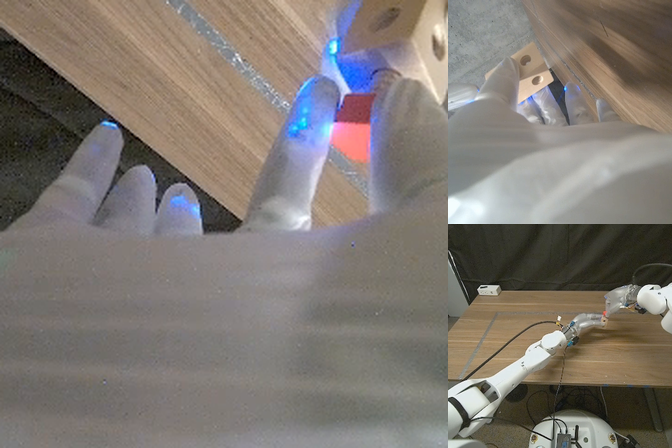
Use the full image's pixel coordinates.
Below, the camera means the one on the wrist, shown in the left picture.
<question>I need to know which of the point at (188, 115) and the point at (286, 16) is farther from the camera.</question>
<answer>The point at (188, 115)</answer>
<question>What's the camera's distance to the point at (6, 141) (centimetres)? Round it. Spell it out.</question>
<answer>Fifty-one centimetres</answer>
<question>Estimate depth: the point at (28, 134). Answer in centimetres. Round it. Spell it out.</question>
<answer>Fifty-two centimetres</answer>
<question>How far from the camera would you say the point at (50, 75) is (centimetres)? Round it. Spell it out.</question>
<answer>Fifty-four centimetres</answer>
